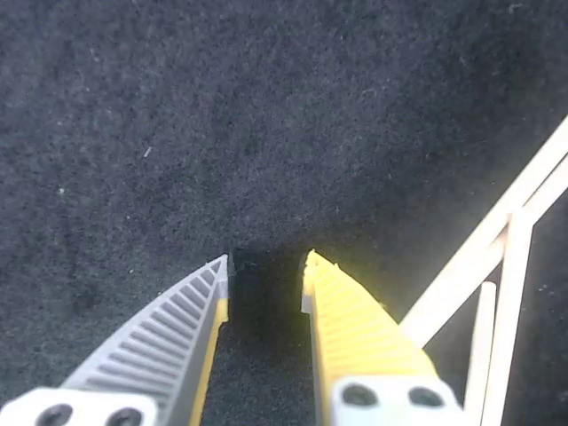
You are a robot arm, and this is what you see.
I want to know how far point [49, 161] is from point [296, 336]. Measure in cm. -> About 9.0 centimetres.
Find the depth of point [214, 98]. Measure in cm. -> It's 10.9 centimetres away.
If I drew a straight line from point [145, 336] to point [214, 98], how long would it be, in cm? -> Best guess: 6.2 centimetres.
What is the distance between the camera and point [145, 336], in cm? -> Around 8.9 centimetres.
